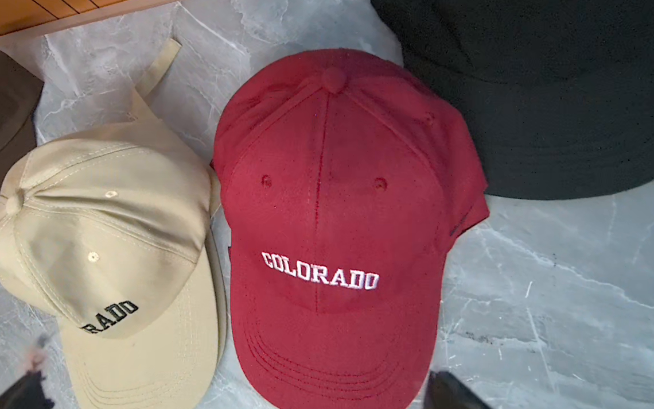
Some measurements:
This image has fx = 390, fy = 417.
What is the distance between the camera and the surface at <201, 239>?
around 33 cm

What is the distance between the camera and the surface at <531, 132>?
around 32 cm

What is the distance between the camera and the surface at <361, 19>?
around 38 cm

